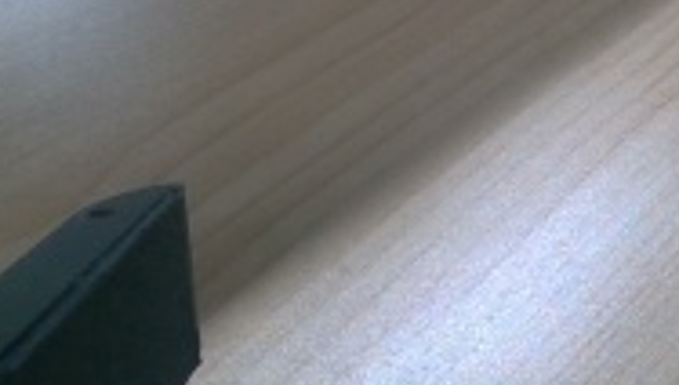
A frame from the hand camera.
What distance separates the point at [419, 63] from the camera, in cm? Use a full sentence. Relative to the camera, the point at [419, 63] sits at a depth of 19.0 cm.
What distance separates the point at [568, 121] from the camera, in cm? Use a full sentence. Relative to the camera, the point at [568, 121] sits at a depth of 17.6 cm.
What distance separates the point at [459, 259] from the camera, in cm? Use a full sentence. Relative to the camera, the point at [459, 259] sits at a depth of 15.7 cm.
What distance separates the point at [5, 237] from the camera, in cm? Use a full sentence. Relative to the camera, the point at [5, 237] sits at a depth of 16.7 cm.
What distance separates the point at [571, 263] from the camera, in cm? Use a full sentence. Relative to the camera, the point at [571, 263] sits at a depth of 15.4 cm.
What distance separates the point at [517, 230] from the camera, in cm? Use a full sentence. Relative to the camera, the point at [517, 230] sits at a depth of 16.0 cm.
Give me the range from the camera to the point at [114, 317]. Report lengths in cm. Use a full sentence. The depth of the point at [114, 317] is 8.1 cm.
